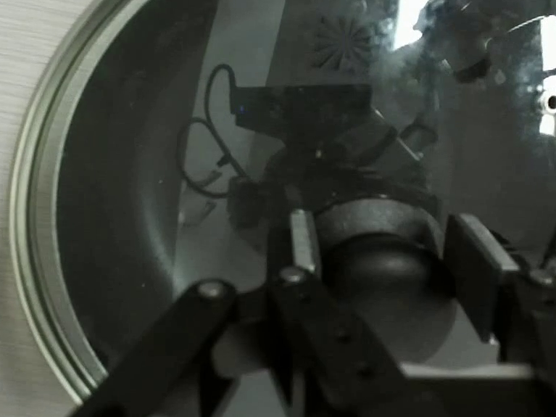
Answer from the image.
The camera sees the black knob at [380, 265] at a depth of 15.8 centimeters.
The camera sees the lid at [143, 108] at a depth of 21.7 centimeters.
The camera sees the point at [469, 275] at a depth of 15.2 centimeters.
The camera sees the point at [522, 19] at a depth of 20.6 centimeters.
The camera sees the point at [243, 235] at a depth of 21.8 centimeters.
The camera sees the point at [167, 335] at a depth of 10.5 centimeters.
